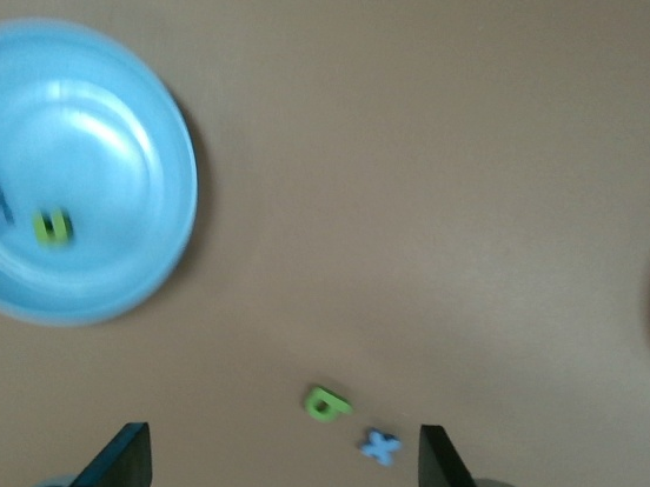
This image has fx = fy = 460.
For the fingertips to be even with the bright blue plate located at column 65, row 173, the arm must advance 17.7 cm.
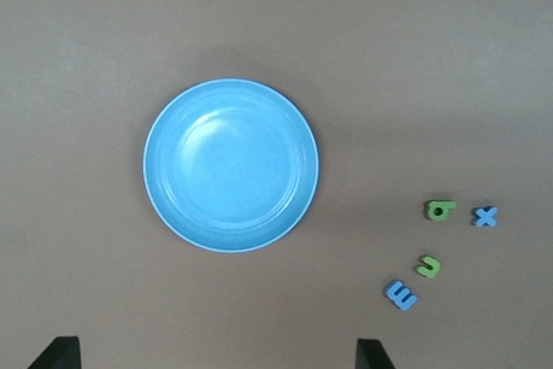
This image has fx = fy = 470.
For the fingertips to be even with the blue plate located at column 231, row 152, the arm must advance 39.3 cm.
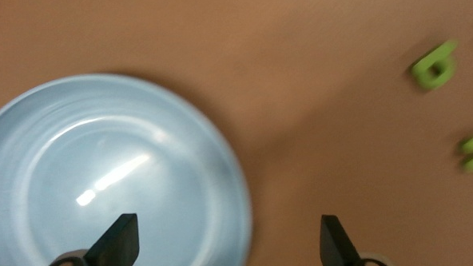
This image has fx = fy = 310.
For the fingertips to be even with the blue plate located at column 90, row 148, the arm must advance 6.4 cm.
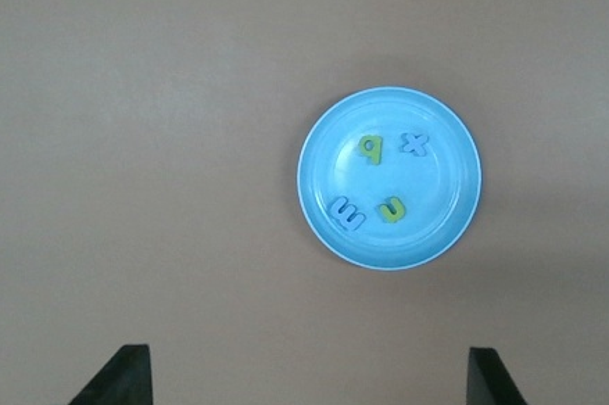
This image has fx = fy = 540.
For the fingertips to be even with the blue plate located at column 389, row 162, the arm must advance 44.4 cm.
